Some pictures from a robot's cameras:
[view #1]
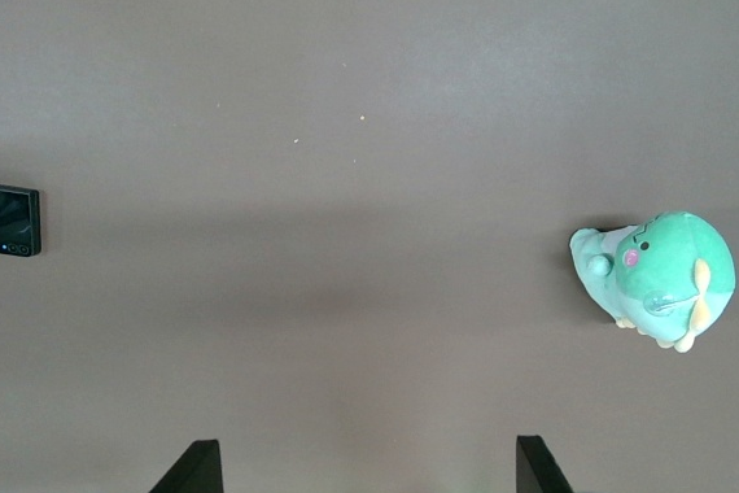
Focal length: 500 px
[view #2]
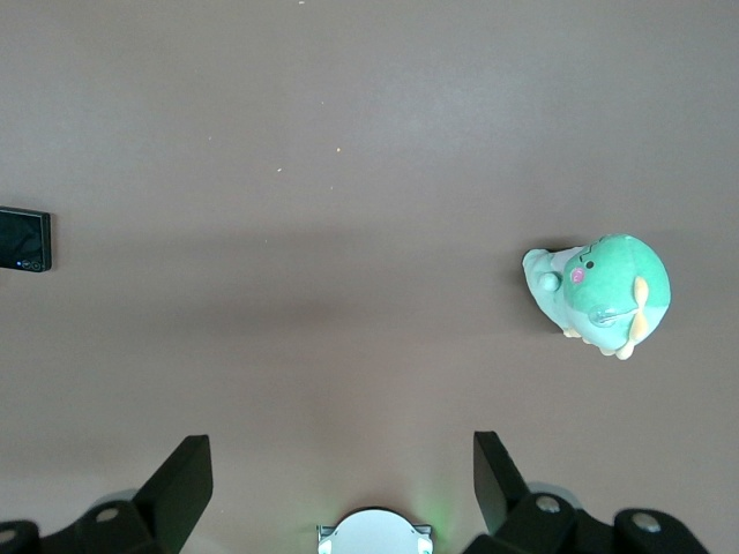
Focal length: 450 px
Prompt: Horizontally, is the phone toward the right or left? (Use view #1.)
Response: Left.

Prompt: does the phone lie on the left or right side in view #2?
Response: Left.

